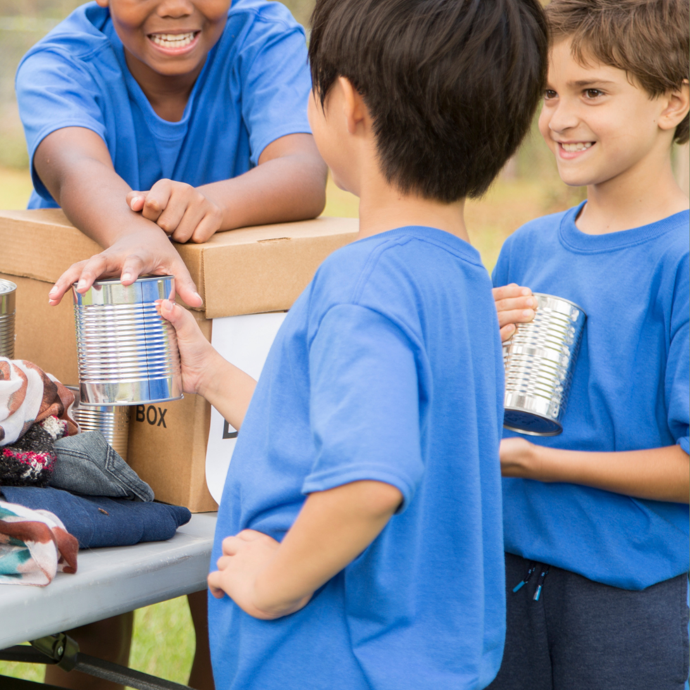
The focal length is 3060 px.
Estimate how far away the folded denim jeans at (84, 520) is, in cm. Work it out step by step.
Edges: (0, 493), (189, 519)
Actual span ~ 18.3 cm
Span in pixels = sqrt((189 - 0)**2 + (519 - 493)**2) = 191 px
Depth = focal length * actual span / span in pixels = 3060 * 18.3 / 191 = 293.2 cm
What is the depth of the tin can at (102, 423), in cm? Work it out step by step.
Edges: (69, 410), (128, 410)
Actual span ~ 6.0 cm
Span in pixels = 128 - 69 = 59 px
Depth = focal length * actual span / span in pixels = 3060 * 6.0 / 59 = 311.2 cm
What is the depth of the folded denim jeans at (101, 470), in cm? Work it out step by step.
Edges: (49, 481), (153, 493)
Actual span ~ 10.3 cm
Span in pixels = sqrt((153 - 49)**2 + (493 - 481)**2) = 105 px
Depth = focal length * actual span / span in pixels = 3060 * 10.3 / 105 = 300.2 cm
